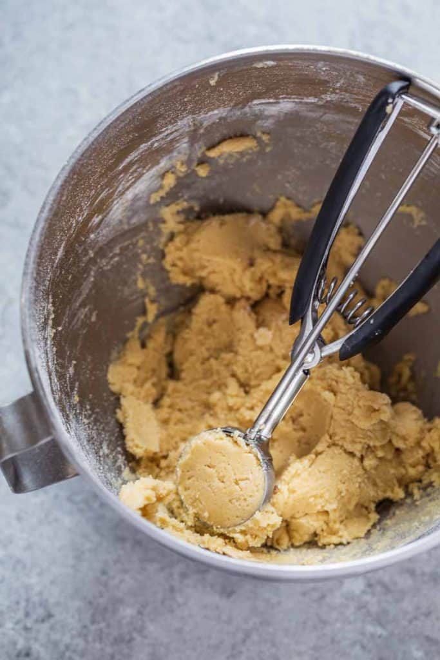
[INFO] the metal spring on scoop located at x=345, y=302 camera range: 47cm
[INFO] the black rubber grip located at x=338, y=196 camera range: 42cm
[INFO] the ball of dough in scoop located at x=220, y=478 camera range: 46cm
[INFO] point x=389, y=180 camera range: 48cm
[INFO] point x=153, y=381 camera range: 51cm
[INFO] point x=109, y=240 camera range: 48cm
